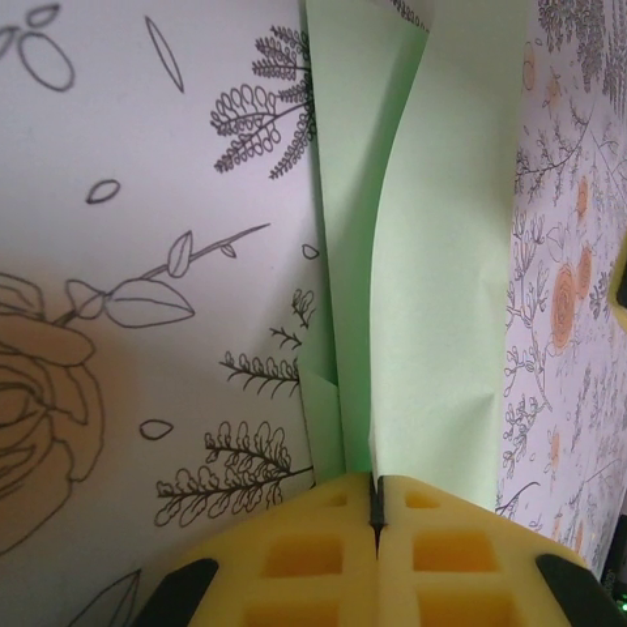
<question>In the gripper's frame, what is the left/right and up/down move toward the paper at pixel x=442, y=244?</question>
<answer>Right 0.015 m, then up 0.035 m</answer>
<question>Side offset from my fingertips to the line-drawn rose at pixel x=24, y=405?</question>
<answer>Left 0.037 m</answer>
<question>by how far is the line-drawn rose at pixel x=24, y=405 above or below the gripper axis in the wrist cam image</question>
<answer>Up 0.040 m</answer>
<question>What's the z-distance of the line-drawn rose at pixel x=24, y=405 from the camera?</question>
<answer>Approx. 0.053 m</answer>
<question>Is the paper at pixel x=442, y=244 beyond where the jaws end up after a 0.02 m advance along their pointing direction? Yes or no?</question>
<answer>Yes</answer>
